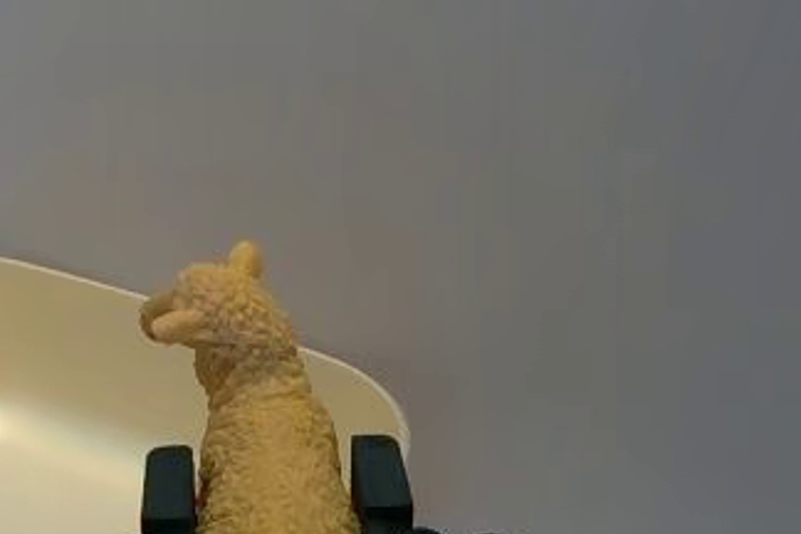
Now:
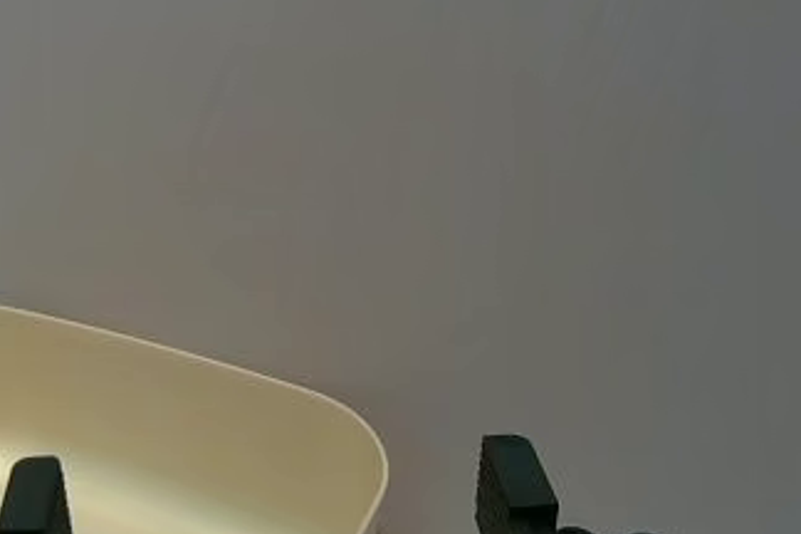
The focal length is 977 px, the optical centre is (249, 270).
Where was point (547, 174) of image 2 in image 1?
[590, 137]
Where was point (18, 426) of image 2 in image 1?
[15, 381]
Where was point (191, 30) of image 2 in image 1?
out of view
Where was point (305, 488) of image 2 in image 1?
hidden
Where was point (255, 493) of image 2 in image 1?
hidden
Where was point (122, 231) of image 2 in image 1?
[135, 183]
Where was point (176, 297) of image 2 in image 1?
[188, 255]
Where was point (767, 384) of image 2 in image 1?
out of view
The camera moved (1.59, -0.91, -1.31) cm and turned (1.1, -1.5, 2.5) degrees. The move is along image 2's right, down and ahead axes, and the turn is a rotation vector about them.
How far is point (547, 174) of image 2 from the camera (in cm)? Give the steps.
Match in image 1: (590, 137)
Lens distortion: small
Corrected for the turn = (590, 137) rotated by (-1.1, 1.5, -2.5) degrees = (612, 139)
Parallax in x = 612 − 547 = 65 px
Pixels from centre = 612 − 249 = 363 px
Depth = (focal length × move right − pixels from centre × move ahead) / parallax = (977 × 1.59 − 363 × (-1.31)) / 65 = (1553.43 − (-475.53)) / 65 = 2028.96 / 65 = 31.2 cm
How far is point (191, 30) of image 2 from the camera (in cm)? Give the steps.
Match in image 1: out of view, so can't triangulate
Estimated depth ≈ 34.2 cm
